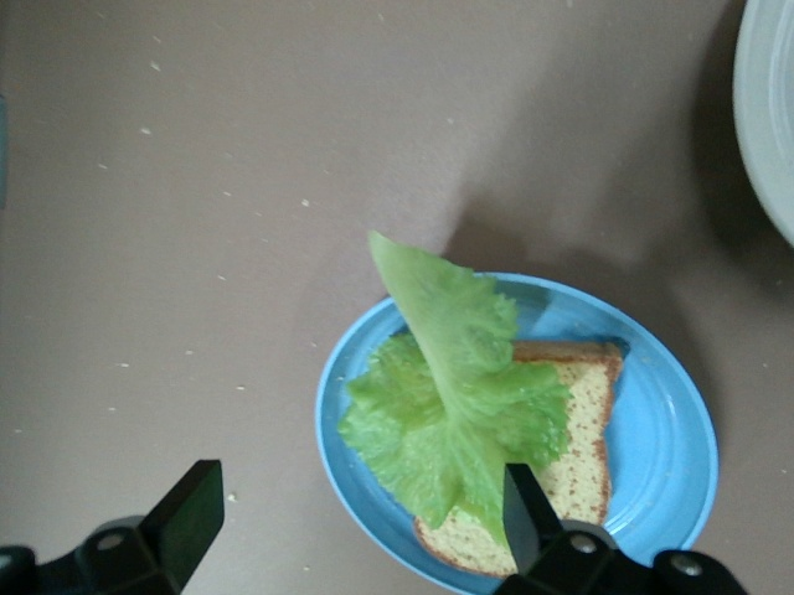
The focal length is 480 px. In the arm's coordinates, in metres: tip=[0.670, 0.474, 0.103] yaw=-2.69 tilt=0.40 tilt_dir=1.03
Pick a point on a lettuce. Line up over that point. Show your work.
Lettuce: at (444, 409)
Spot straight below the gripper: (417, 393)
Gap right in the image: about 0.013 m
Gap up in the image: about -0.004 m
Image right, in the arm's axes = (cos(yaw), sin(yaw)) = (cos(-2.69), sin(-2.69)) = (-0.900, -0.436)
Image up, in the arm's axes = (-sin(yaw), cos(yaw)) = (0.436, -0.900)
Move = gap right * image right + gap up * image up = 0.013 * (-0.900, -0.436) + (-0.004) * (0.436, -0.900) = (-0.013, -0.002) m
Goal = tip + move = (0.670, 0.474) + (-0.013, -0.002) = (0.657, 0.472) m
Distance to move = sqrt((-0.013)^2 + (-0.002)^2) = 0.013 m
Already lined up (within 0.02 m)? 0.013 < 0.02, so yes
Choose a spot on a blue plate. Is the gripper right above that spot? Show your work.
Blue plate: at (660, 433)
Spot straight below the gripper: (417, 393)
Gap right in the image: about 0.109 m
Gap up in the image: about -0.024 m
Image right, in the arm's axes = (cos(yaw), sin(yaw)) = (cos(-2.69), sin(-2.69)) = (-0.900, -0.436)
Image up, in the arm's axes = (-sin(yaw), cos(yaw)) = (0.436, -0.900)
Move = gap right * image right + gap up * image up = 0.109 * (-0.900, -0.436) + (-0.024) * (0.436, -0.900) = (-0.109, -0.026) m
Goal = tip + move = (0.670, 0.474) + (-0.109, -0.026) = (0.561, 0.448) m
Distance to move = sqrt((-0.109)^2 + (-0.026)^2) = 0.112 m
Lined up (within 0.02 m)? 0.112 >= 0.02, so no
